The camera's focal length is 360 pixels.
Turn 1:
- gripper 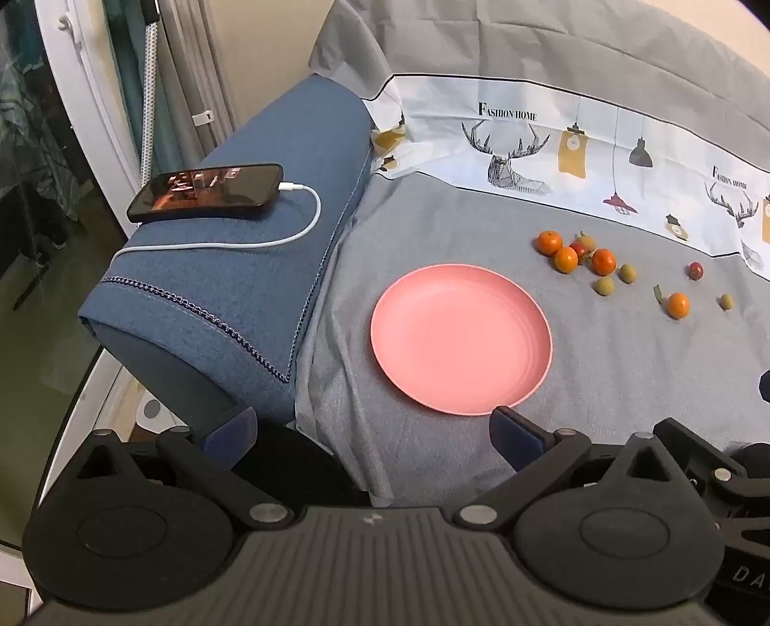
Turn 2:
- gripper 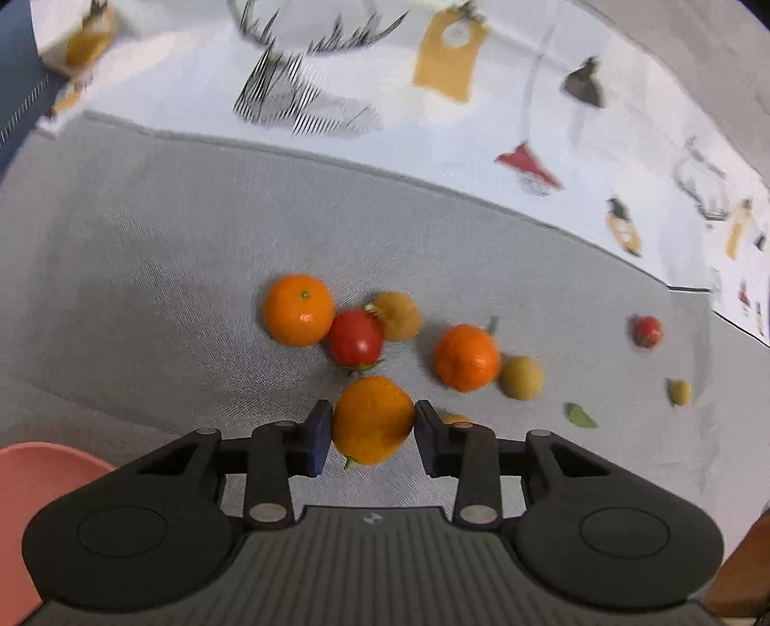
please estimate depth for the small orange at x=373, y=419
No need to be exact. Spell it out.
thirteen centimetres
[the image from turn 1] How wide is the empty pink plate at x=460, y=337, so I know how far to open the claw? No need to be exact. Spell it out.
twenty centimetres
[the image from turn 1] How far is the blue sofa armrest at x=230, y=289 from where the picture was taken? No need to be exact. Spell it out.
twenty-seven centimetres
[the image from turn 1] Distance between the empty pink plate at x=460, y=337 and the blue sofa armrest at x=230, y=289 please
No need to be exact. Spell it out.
twenty-five centimetres
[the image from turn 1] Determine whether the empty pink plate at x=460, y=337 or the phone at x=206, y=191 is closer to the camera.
the phone
